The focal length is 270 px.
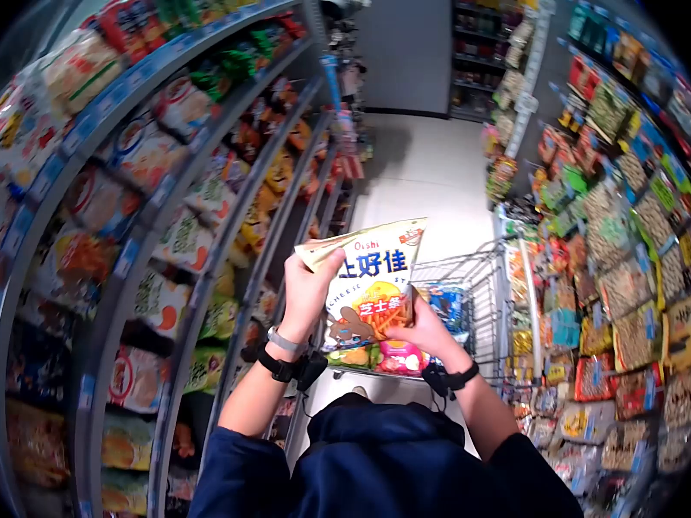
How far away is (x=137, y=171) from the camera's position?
1.364 feet

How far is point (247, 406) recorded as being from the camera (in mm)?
349

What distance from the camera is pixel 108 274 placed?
40.8 cm

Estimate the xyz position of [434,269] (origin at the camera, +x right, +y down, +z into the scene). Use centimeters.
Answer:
(35.4, 3.8, 102.2)

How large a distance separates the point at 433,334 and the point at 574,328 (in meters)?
0.975

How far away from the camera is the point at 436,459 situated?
0.929 ft

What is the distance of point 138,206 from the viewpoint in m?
0.487

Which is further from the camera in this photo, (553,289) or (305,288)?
(553,289)

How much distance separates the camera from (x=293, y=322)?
36.6 cm

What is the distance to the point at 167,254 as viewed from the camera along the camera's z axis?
0.551 metres

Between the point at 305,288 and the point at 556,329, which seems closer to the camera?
the point at 305,288

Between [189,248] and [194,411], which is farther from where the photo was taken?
[194,411]

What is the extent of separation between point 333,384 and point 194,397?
89.3 centimetres

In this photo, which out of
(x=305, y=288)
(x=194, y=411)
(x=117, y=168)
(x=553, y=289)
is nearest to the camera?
(x=305, y=288)

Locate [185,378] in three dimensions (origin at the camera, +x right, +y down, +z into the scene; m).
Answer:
(-0.424, 0.317, 0.563)

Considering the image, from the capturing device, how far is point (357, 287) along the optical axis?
1.186 feet

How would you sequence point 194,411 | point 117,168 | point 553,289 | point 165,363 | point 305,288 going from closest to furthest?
point 305,288 → point 117,168 → point 165,363 → point 194,411 → point 553,289

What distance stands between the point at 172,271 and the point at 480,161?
206.2 cm

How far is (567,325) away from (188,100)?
1.561 meters

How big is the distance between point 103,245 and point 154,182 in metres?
0.183

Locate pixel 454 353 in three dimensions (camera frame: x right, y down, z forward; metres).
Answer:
(0.181, 0.154, 0.392)

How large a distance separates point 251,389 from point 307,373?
94mm

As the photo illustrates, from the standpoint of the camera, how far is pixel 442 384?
1.383ft
